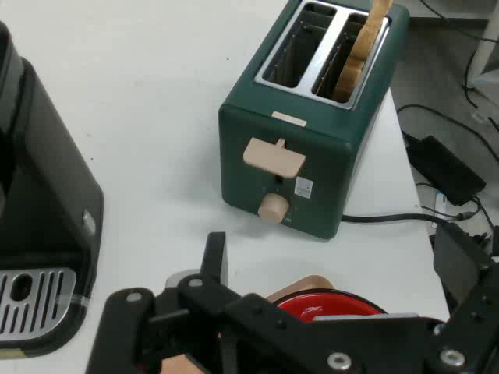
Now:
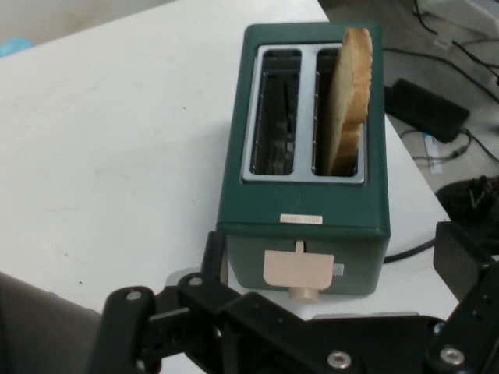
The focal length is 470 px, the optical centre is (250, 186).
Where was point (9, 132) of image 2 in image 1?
[75, 34]
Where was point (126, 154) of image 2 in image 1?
[165, 78]
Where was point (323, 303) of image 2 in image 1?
[287, 235]
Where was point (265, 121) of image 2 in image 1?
[289, 62]
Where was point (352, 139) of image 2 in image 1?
[352, 74]
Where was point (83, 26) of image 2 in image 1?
out of view
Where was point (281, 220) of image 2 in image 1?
[273, 115]
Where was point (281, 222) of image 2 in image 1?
[272, 116]
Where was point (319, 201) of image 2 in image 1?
[308, 111]
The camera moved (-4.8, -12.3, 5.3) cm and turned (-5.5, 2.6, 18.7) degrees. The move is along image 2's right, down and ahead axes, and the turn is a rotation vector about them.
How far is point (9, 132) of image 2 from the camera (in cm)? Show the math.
Same point in image 1: (75, 34)
Lens distortion: small
Without the rotation = (75, 34) rotated by (5.5, -2.6, -18.7) degrees = (-5, 52)
Disparity in y = 52 - 132 = -80 px
Pixels from centre = 52 - 186 = -134 px
Depth = (focal length * move down - pixels from centre * move ahead) / disparity = (470 * (-12.3) - (-134) * 5.3) / (-80) = (-5781 - (-710.2)) / (-80) = -5070.8 / (-80) = 63.4 cm
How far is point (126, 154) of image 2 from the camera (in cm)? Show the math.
Same point in image 1: (165, 78)
Lens distortion: small
Without the rotation = (165, 78) rotated by (5.5, -2.6, -18.7) degrees = (102, 67)
Disparity in y = 67 - 154 = -87 px
Pixels from centre = 67 - 186 = -119 px
Depth = (focal length * move down - pixels from centre * move ahead) / disparity = (470 * (-12.3) - (-119) * 5.3) / (-87) = (-5781 - (-630.7)) / (-87) = -5150.3 / (-87) = 59.2 cm
